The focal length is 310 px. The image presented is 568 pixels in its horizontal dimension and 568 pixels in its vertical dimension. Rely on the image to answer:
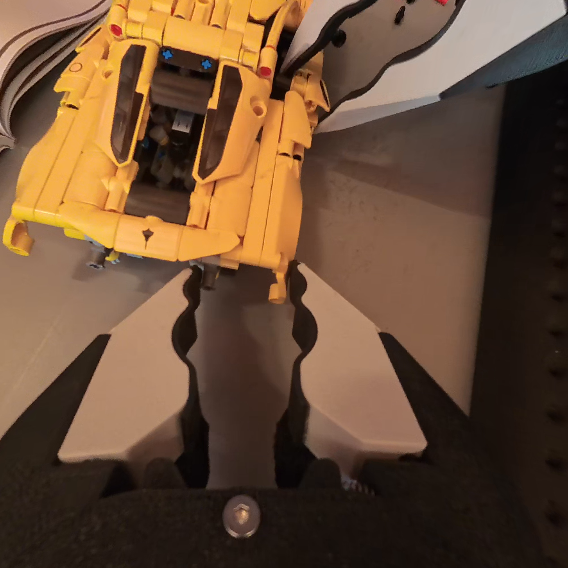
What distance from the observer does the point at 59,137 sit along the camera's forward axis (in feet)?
0.401

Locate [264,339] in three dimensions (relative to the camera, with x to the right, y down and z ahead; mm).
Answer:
(-11, 29, 163)

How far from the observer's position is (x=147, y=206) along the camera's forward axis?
119 mm

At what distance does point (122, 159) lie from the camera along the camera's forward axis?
11.6 cm

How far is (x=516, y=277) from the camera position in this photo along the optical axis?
196 mm

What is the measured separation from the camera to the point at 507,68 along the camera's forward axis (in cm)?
13.5

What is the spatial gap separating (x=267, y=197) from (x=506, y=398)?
0.152 meters

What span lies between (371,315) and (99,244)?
5.61 inches

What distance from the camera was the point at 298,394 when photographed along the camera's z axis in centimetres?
7.4

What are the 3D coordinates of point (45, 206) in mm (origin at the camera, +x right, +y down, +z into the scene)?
(-91, -29, 110)

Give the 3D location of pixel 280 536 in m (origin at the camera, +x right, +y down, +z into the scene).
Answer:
(-0.001, 0.038, 0.046)

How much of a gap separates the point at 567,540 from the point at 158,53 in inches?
10.38

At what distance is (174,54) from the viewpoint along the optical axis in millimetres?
127

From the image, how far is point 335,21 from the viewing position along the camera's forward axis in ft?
0.486

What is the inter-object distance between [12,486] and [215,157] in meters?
0.116

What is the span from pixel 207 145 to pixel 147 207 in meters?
0.034

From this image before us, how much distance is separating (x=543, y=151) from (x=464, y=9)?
144 mm

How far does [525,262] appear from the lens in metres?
0.198
